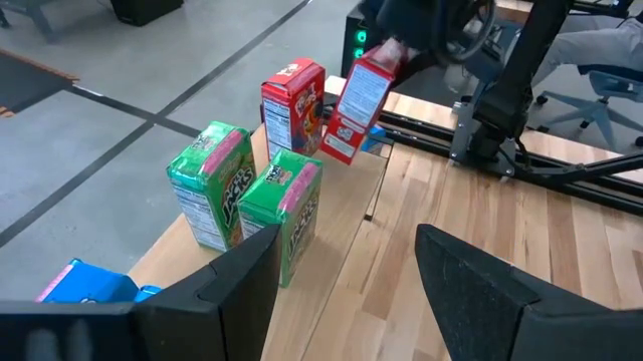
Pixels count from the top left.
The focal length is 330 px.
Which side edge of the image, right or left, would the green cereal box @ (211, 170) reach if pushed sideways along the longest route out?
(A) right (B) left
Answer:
A
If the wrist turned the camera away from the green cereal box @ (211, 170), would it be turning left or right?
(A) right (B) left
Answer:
A
